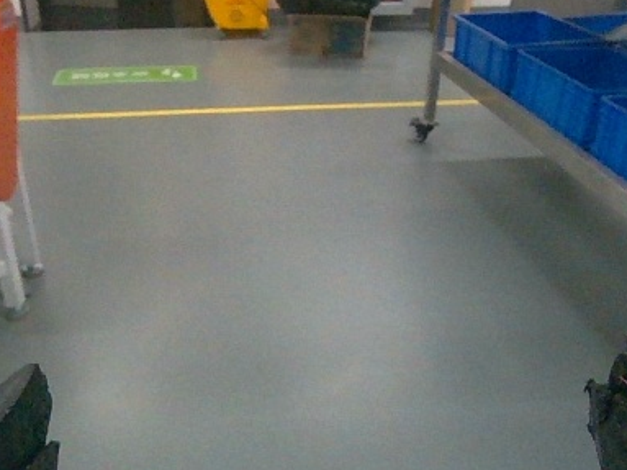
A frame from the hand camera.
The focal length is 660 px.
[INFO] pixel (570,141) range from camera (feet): 6.2
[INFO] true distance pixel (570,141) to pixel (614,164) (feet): 0.6
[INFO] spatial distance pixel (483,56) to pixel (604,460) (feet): 8.0
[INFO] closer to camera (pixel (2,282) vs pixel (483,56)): pixel (2,282)
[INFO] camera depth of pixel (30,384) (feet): 0.3
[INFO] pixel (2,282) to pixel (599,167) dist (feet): 5.1
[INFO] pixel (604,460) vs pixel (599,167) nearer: pixel (604,460)
